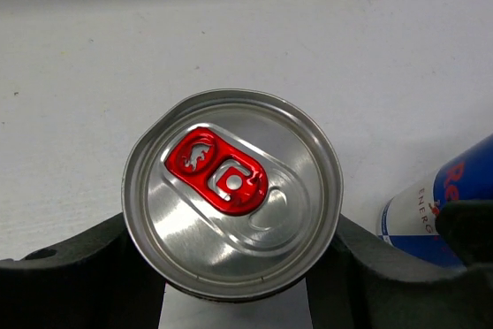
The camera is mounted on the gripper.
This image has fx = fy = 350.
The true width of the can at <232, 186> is 5.6 cm.
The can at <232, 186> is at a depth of 9.1 cm.
